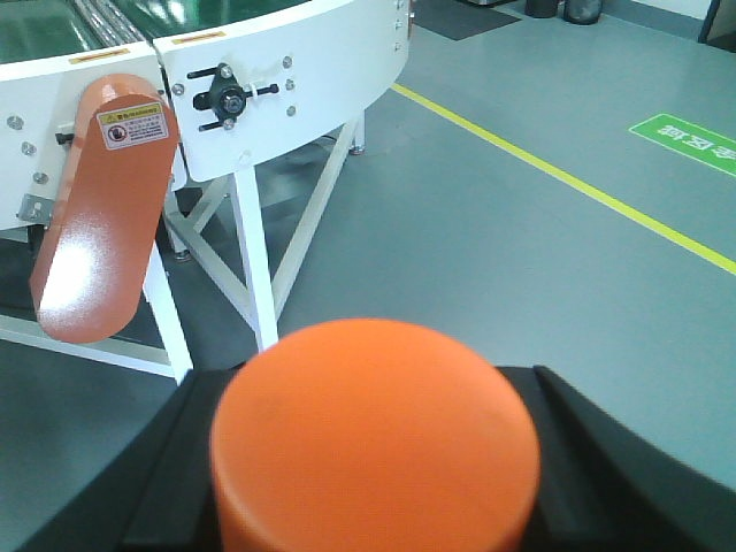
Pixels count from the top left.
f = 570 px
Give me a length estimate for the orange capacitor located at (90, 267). 37.5 cm
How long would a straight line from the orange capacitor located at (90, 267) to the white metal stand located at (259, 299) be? 44.3 cm
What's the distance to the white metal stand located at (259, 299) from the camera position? 118.7 cm
